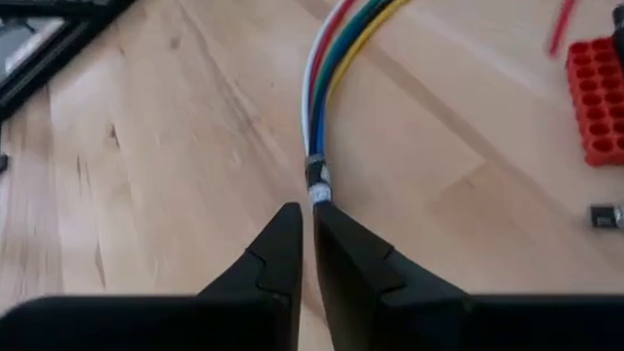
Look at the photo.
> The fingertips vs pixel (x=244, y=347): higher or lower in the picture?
higher
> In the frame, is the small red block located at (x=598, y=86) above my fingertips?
yes
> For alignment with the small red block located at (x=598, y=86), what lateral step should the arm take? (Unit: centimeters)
14.0 cm right
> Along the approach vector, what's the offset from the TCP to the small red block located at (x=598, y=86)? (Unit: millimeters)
76 mm
